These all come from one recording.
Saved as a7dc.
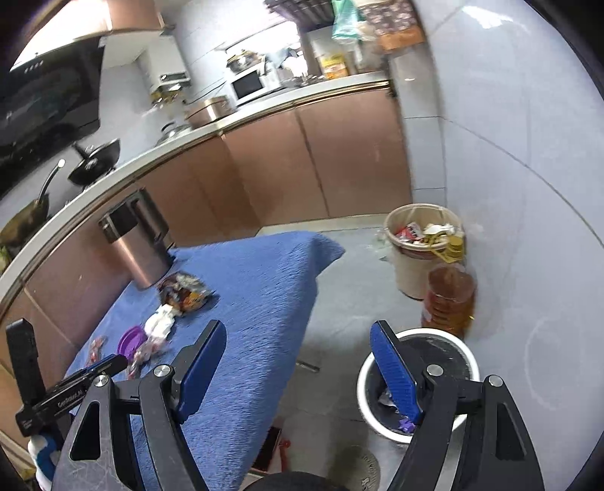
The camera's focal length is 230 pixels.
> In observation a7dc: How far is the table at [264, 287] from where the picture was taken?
0.396 m.
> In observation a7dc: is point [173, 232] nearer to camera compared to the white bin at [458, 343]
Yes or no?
No.
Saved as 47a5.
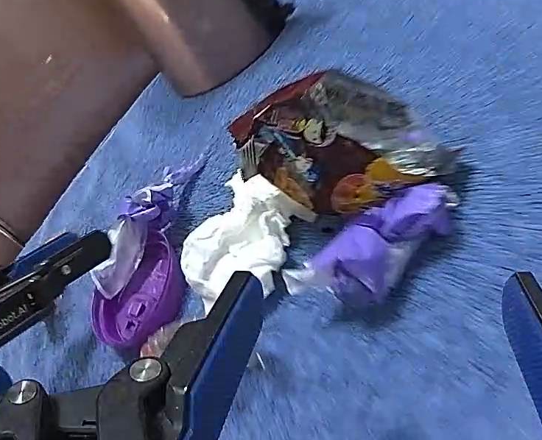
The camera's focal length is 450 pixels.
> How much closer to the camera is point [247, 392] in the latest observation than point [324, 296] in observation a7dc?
0.765 m.
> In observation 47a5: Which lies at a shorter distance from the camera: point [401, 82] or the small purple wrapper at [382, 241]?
The small purple wrapper at [382, 241].
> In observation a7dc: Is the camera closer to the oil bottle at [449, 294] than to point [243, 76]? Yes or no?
Yes.
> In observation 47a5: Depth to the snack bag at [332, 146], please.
0.191 m.
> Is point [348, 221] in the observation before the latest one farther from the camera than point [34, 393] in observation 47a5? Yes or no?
Yes.
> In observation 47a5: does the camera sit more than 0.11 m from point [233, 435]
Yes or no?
Yes.
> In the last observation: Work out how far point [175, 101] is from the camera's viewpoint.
0.473 m.
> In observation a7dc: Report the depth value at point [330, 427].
0.553 m.
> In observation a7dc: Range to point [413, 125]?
0.673 m.
